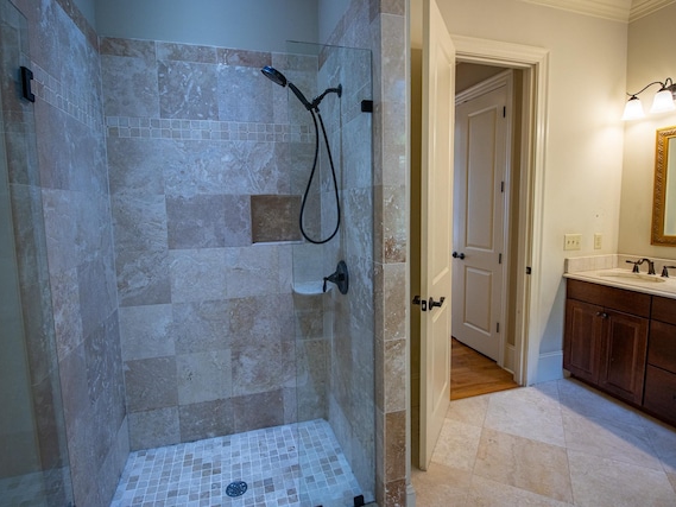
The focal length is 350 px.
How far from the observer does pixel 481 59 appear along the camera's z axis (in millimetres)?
2360

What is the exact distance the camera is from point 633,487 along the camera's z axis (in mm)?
1731

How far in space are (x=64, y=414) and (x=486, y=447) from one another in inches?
82.3

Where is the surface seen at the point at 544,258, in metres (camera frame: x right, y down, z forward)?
(1.55, 0.03, 2.68)

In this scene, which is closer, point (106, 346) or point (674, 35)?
point (106, 346)

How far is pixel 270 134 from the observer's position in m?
2.15

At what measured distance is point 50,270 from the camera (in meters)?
1.27

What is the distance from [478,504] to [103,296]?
2077 millimetres

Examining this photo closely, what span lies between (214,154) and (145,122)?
39cm

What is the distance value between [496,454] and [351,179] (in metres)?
1.73

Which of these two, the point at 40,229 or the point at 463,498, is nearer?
the point at 40,229

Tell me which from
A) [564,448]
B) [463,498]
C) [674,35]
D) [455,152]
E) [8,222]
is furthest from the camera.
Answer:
[455,152]

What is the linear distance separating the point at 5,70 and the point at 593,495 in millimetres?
2894

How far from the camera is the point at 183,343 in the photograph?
2.10m

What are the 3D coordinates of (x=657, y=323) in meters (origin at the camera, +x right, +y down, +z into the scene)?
(1.96, 0.43, 2.19)

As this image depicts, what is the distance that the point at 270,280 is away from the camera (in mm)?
2233

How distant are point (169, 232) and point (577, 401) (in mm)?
2961

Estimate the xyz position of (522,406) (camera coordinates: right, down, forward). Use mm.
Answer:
(1280, 1066, 2477)

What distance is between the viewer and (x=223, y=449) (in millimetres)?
2094

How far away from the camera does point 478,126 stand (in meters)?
3.20

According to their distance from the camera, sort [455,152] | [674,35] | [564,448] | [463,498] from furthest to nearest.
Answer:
[455,152] > [674,35] > [564,448] > [463,498]

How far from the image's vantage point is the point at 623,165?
111 inches

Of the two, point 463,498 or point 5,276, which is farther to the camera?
point 463,498
